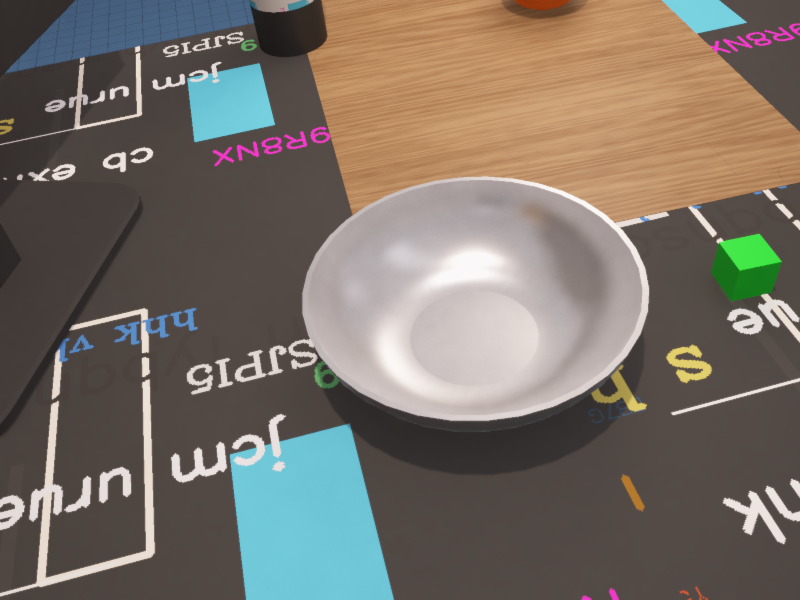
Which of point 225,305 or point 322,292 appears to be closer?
point 322,292

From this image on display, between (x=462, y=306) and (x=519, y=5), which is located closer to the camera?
(x=462, y=306)

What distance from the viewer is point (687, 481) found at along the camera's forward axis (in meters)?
0.366

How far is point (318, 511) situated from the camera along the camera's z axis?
37.3cm

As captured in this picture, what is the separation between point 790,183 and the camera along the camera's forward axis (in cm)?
50.4

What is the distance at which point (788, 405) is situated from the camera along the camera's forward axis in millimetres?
389

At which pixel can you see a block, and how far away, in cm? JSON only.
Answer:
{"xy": [745, 267], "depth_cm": 42.4}

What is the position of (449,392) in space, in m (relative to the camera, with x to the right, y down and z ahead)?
(0.025, 0.047, 0.408)

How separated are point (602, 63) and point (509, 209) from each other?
0.228 meters

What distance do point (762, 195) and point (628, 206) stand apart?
83 mm

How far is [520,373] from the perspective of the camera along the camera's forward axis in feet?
1.354

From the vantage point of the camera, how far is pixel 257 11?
25.98 inches

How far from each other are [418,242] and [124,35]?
2.409m

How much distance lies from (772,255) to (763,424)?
98mm

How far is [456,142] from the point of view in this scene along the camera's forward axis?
1.867 feet

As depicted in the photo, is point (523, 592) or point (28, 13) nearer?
point (523, 592)

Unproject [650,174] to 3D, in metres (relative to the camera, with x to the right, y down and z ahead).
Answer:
(0.164, -0.082, 0.523)

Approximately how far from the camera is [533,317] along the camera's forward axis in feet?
1.441
